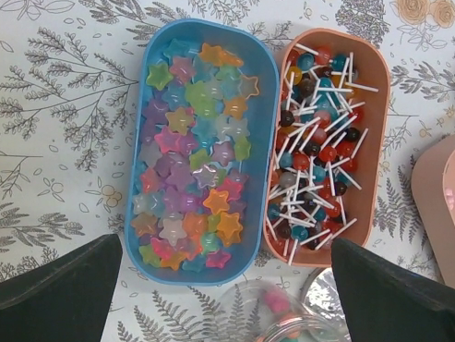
The side of the gripper that the brown tray at (439, 171) is on is the right.
Looking down the gripper's axis, the fingertips are behind the brown tray at (439, 171) by 151 mm.
